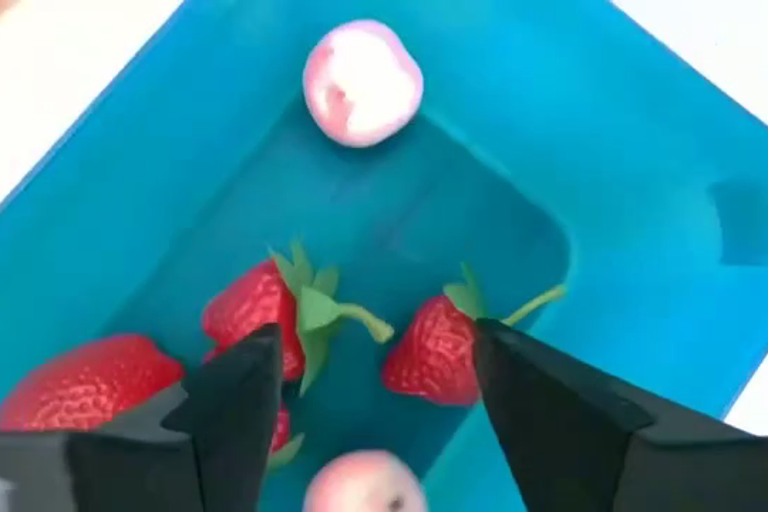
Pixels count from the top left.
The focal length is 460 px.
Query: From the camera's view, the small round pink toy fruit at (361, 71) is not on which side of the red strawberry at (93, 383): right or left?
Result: Left.
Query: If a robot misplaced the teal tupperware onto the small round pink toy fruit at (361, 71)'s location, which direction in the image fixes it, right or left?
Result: Right.
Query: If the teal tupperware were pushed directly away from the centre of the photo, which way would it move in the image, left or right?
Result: Right.
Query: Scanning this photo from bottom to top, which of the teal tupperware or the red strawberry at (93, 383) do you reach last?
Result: The teal tupperware.
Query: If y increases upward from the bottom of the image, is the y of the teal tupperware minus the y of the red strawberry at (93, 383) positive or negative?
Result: Positive.
